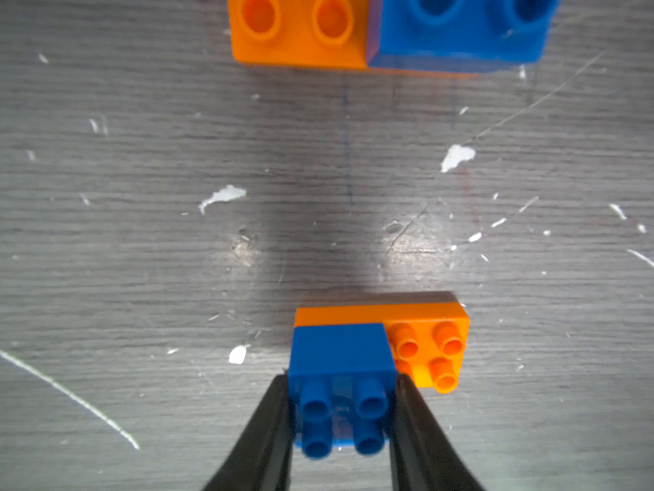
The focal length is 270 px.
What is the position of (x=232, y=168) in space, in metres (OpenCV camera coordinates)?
(-0.026, -0.020, 0.077)

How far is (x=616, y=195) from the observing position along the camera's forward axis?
8.2 cm

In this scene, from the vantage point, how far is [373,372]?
0.07m

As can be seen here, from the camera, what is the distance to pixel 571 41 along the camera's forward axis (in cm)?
6.5

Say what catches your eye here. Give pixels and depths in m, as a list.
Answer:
- orange oblong brick [426, 336]: 0.091 m
- blue square lego brick [341, 352]: 0.080 m

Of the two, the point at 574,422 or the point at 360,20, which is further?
the point at 574,422

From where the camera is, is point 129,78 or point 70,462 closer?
point 129,78

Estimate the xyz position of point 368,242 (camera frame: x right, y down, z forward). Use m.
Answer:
(0.013, -0.001, 0.086)

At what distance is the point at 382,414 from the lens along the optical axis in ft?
0.24

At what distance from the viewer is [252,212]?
3.25 inches

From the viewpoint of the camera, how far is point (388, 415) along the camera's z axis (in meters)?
0.08

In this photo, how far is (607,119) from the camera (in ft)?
0.24

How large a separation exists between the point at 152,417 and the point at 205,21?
0.438 feet

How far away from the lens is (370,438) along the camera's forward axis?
0.08 m

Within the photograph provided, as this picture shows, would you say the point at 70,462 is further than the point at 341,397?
Yes

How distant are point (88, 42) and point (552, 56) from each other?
114 mm

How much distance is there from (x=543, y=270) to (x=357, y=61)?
0.09m

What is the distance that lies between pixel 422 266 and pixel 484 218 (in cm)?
2.4
